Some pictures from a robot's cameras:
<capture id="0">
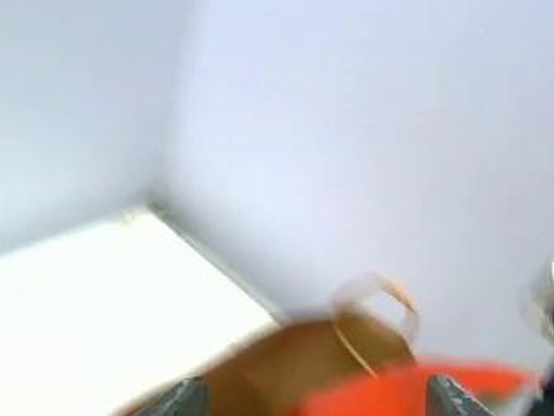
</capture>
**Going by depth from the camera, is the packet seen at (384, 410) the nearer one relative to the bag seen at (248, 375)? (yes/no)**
yes

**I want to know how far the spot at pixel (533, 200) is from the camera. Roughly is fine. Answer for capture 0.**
About 0.61 m from the camera.

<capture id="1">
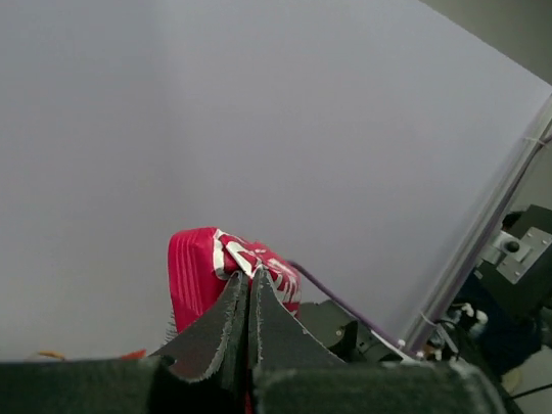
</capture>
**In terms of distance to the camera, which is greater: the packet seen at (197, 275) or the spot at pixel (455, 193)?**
Probably the spot at pixel (455, 193).

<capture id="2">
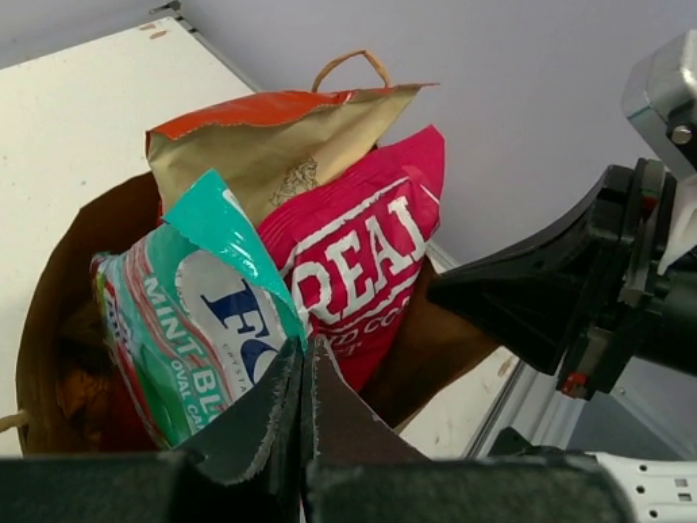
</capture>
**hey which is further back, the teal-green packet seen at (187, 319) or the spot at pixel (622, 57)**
That's the spot at pixel (622, 57).

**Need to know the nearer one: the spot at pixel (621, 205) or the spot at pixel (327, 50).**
That would be the spot at pixel (621, 205).

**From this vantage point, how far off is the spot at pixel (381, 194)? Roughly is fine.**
About 0.26 m.

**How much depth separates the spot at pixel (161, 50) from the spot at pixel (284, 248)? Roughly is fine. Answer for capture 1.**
The gap is 0.12 m.

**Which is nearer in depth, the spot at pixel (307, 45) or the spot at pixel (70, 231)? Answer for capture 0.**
The spot at pixel (307, 45) is closer.

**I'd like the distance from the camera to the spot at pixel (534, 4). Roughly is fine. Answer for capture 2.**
Its depth is about 0.54 m.

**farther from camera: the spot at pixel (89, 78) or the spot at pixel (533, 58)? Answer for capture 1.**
That's the spot at pixel (533, 58).

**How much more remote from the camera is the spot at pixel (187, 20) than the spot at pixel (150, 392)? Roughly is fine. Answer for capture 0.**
Depth difference is 0.13 m.

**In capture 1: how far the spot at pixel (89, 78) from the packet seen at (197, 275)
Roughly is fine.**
Roughly 0.63 m.

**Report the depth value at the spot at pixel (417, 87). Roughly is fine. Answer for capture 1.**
Roughly 0.73 m.

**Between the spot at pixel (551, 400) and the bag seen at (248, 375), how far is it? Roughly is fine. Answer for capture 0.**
Roughly 0.24 m.

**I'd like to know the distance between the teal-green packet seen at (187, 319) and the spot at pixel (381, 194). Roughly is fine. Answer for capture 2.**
The distance is about 0.12 m.

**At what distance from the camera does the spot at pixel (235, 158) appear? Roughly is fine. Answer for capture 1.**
Its depth is about 0.72 m.

